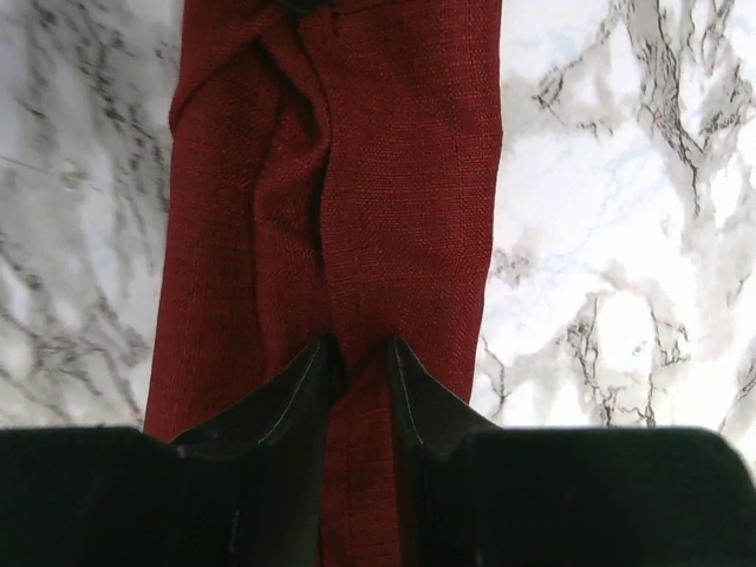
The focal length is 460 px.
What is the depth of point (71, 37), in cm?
12.4
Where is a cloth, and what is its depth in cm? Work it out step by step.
Location: (337, 130)
Edges: (165, 263), (483, 289)
Span in pixels = √((483 - 165)² + (289 - 263)²) = 319 px
True span ≈ 9.8 cm
Depth = focal length · true span / span in pixels = 460 · 9.8 / 319 = 14.1 cm
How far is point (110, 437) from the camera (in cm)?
3.4
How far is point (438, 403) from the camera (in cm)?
9.0
